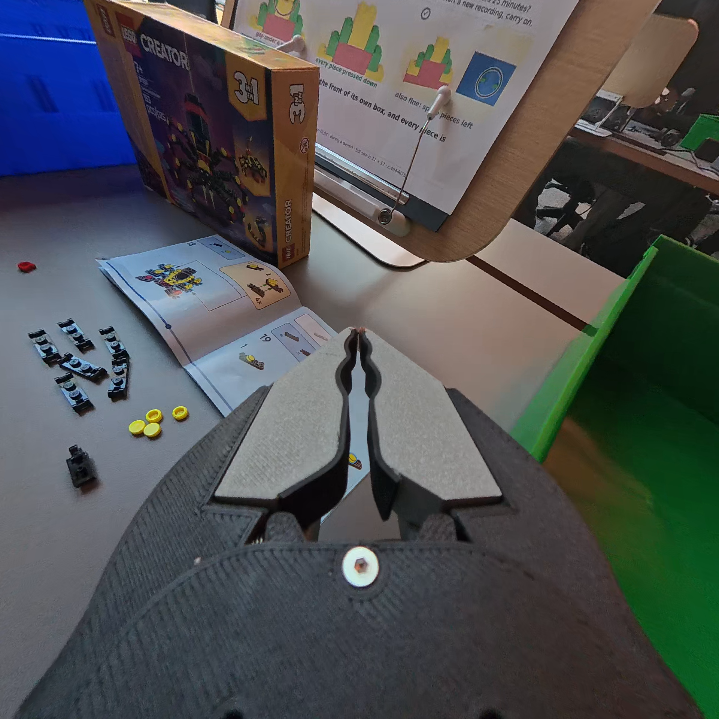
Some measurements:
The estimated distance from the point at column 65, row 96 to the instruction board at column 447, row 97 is 345 mm.
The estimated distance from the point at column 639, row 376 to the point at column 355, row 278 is 281 mm.
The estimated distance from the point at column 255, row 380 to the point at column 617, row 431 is 276 mm.
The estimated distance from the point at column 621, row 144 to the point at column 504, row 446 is 1533 mm.
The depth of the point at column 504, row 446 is 76 mm.
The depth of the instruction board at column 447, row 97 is 213 mm.
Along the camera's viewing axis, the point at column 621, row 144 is 1060 mm out.
